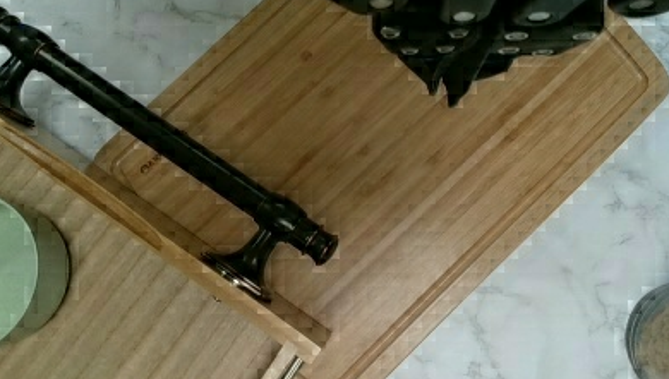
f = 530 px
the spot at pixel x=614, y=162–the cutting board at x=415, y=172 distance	16.1 cm
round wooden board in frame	no
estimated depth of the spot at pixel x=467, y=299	41.6 cm
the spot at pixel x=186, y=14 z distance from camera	46.9 cm
